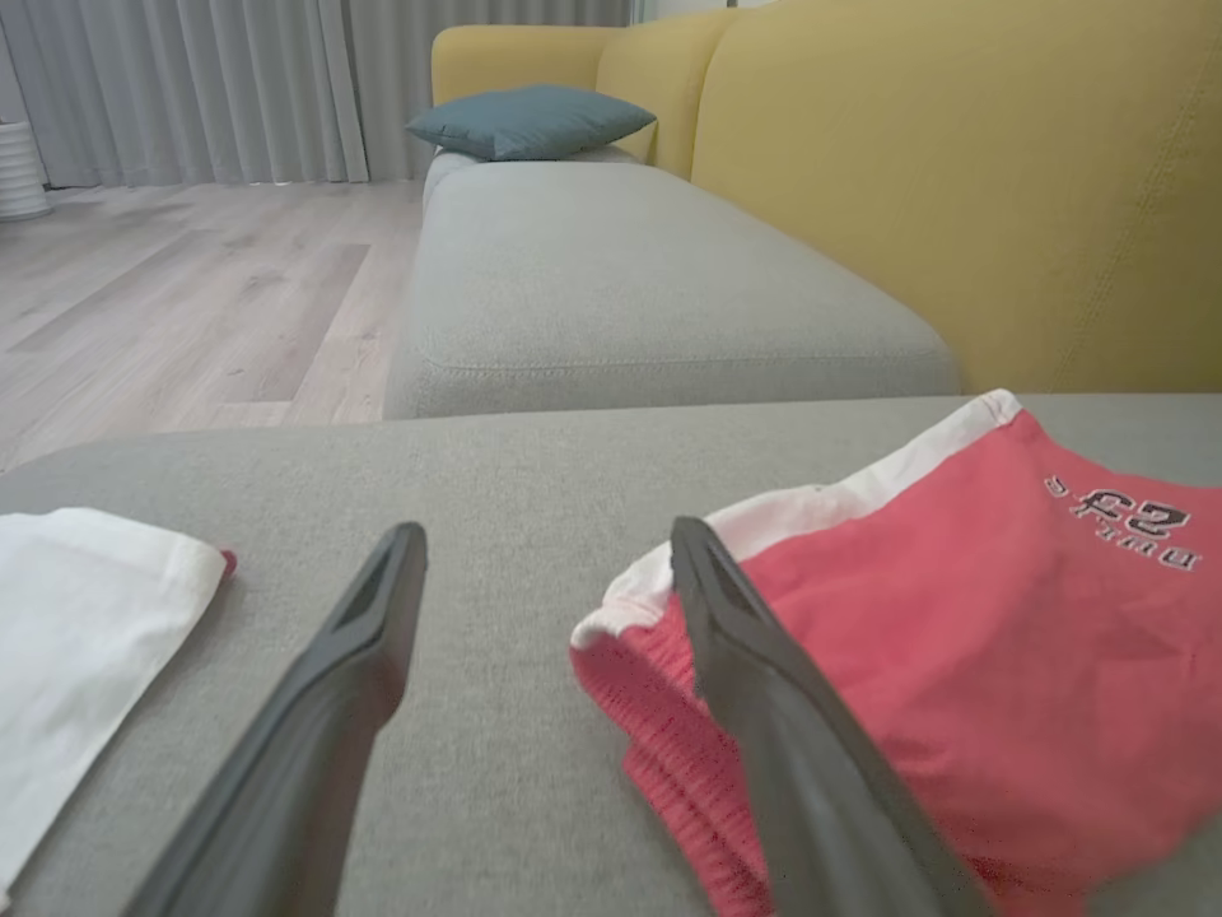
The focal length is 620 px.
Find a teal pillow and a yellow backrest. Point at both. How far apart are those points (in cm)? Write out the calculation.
Teal pillow: pixel (536, 122), depth ~ 147.4 cm
Yellow backrest: pixel (1068, 163), depth ~ 51.9 cm
Difference in the image plane ~ 75.8 cm
Depth difference = 147.4 - 51.9 = 95.5 cm
Total distance = sqrt(difference in the image plane**2 + depth difference**2) = sqrt(75.8**2 + 95.5**2) = 121.9 cm
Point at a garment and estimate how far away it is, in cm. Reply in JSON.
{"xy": [1068, 622], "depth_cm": 16.9}
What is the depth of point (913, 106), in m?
0.71
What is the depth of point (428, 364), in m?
0.56
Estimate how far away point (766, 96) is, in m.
1.07
